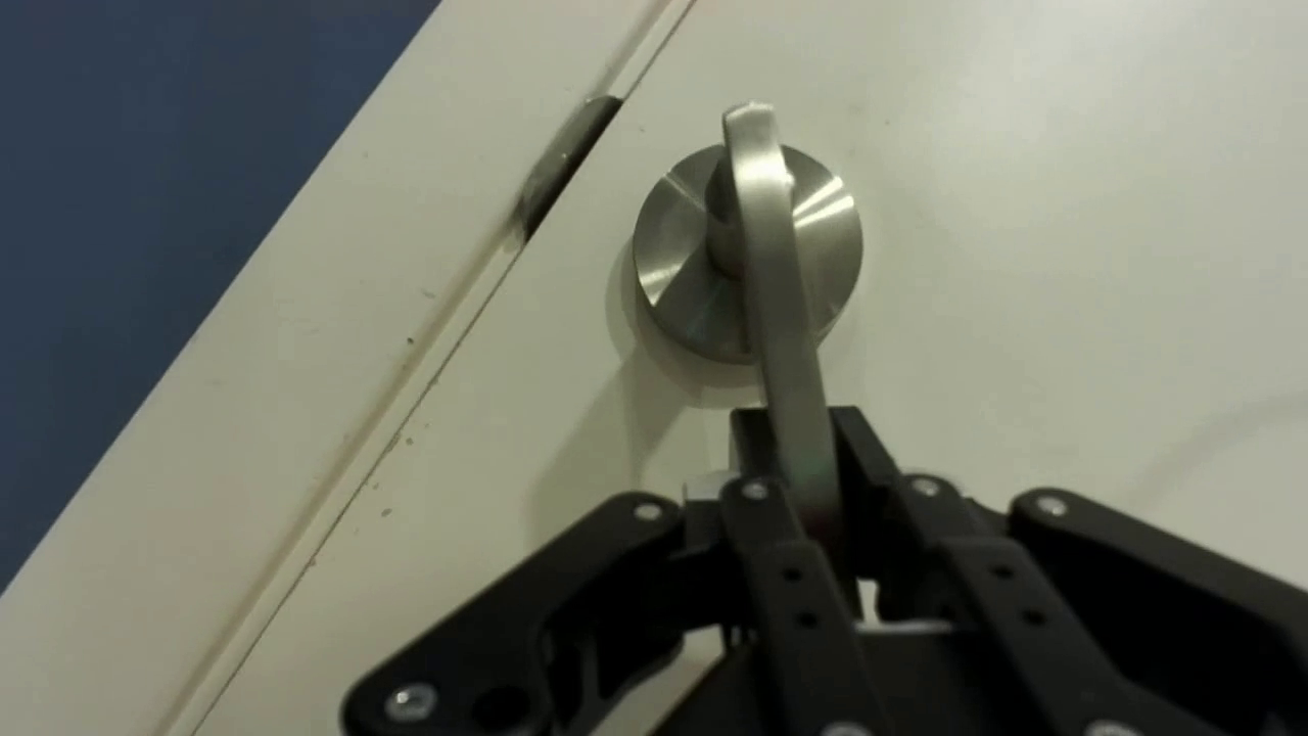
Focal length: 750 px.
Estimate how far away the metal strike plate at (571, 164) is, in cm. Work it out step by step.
Real size ≈ 5.3 cm
Edge pixels: (517, 224), (605, 94)
Size in the image = √((605 - 517)² + (224 - 94)²) = 157 px
Depth = focal length · real size / size in the image = 750 · 5.3 / 157 = 25.3 cm
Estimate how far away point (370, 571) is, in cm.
23.1
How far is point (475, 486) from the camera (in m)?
0.233
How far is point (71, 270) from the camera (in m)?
0.248
